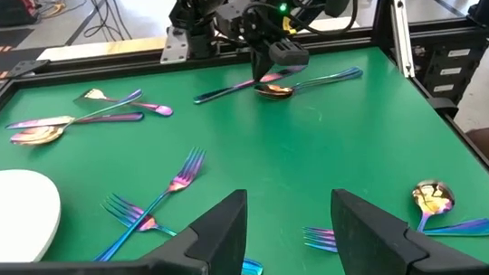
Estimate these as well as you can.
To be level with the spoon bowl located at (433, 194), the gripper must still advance 0.200 m.
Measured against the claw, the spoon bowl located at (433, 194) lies right.
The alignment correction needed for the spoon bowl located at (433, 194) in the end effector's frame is 0.178 m to the right and 0.104 m down.
